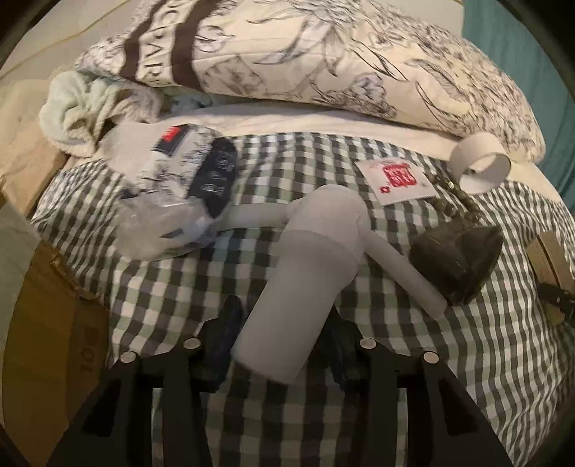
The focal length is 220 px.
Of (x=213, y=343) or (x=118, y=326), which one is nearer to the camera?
(x=213, y=343)

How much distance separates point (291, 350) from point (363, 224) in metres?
0.064

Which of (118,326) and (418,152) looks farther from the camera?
(418,152)

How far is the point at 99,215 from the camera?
17.0cm

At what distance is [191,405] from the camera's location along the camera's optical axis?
4.6 cm

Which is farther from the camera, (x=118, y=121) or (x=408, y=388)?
(x=118, y=121)

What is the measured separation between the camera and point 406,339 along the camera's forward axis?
0.101 metres

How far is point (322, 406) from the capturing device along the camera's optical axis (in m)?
0.082

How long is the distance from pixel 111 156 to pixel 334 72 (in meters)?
0.238

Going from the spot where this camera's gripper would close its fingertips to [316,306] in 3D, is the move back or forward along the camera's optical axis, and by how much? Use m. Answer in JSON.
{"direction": "back", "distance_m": 0.049}

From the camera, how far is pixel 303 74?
19.9 cm

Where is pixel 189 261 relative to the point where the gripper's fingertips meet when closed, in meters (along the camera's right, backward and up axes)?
(-0.058, -0.006, 0.024)

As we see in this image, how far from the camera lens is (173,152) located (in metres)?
0.116

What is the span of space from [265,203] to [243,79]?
7.32 inches

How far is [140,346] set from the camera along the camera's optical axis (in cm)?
10.1

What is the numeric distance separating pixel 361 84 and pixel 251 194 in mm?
197

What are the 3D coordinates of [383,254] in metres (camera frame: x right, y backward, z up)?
(0.063, -0.124, -0.005)

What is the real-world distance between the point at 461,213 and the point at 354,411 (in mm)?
193

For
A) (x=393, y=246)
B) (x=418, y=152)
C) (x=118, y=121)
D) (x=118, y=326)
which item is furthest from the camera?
(x=118, y=121)

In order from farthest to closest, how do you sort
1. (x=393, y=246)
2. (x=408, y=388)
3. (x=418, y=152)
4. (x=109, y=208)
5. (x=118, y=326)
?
(x=418, y=152) > (x=109, y=208) > (x=393, y=246) > (x=118, y=326) > (x=408, y=388)

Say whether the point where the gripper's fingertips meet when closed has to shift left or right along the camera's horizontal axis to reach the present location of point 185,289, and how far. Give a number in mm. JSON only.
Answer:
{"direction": "left", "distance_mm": 58}

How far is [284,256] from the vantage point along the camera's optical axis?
9.1cm

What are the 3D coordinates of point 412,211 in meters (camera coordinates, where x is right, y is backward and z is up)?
(0.109, -0.158, 0.029)

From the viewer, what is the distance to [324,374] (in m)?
0.092

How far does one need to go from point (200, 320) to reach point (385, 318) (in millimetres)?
106

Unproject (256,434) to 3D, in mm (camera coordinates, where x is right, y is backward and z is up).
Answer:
(-11, -74, -88)

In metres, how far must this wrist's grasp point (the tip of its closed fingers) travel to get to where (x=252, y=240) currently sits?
0.045
